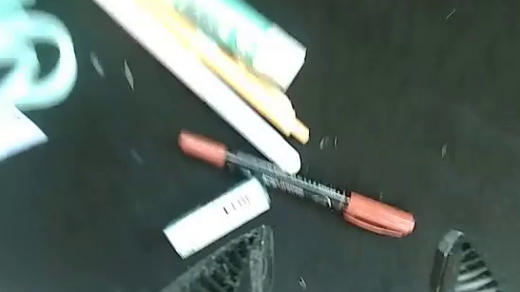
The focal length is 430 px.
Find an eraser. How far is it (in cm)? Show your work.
Pixel: (218, 217)
Endpoints: (172, 245), (265, 189)
Apparent size = √((265 − 172)² + (245 − 189)²) = 109 px
Actual size ≈ 6.3 cm
Distance from the camera = focal length × actual size ÷ apparent size = 430 × 6.3 ÷ 109 = 24.9 cm
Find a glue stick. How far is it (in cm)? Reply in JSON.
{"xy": [225, 17], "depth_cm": 24.4}
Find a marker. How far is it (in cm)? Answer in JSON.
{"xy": [293, 185], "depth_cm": 26.1}
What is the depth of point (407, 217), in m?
0.262
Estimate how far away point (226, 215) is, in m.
0.249
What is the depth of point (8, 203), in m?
0.260
